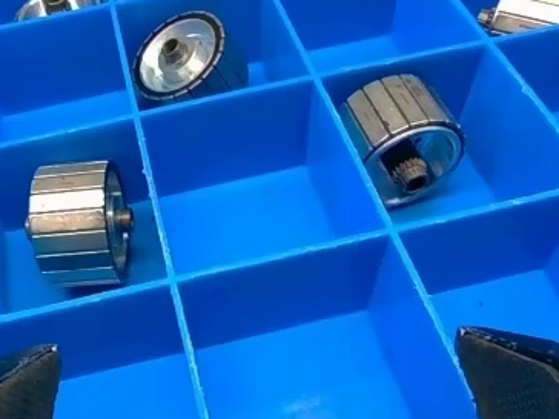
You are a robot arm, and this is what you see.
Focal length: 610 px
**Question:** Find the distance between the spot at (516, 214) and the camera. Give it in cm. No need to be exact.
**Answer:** 15 centimetres

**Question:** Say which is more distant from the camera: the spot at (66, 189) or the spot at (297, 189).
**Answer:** The spot at (297, 189)

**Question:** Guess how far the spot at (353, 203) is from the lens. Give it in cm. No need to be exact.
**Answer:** 16 centimetres

